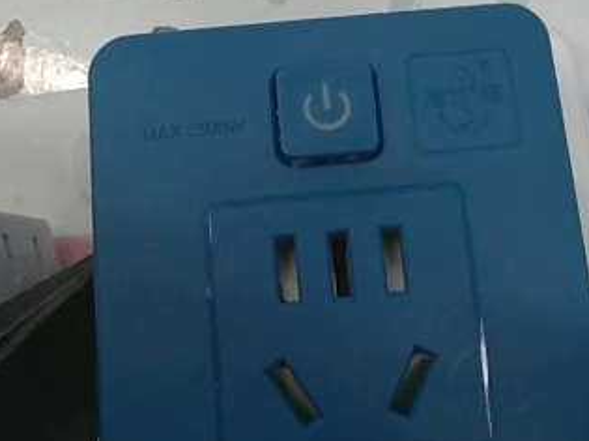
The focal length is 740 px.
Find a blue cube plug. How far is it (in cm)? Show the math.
Location: (344, 299)
Opposite edges: (96, 284), (583, 241)
Apparent size = √((583 - 96)² + (284 - 241)²) = 489 px
Actual size ≈ 5.9 cm
Depth = focal length × actual size / apparent size = 740 × 5.9 / 489 = 8.9 cm
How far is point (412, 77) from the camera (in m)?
0.093
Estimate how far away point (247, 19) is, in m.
0.191
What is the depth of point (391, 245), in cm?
9.1
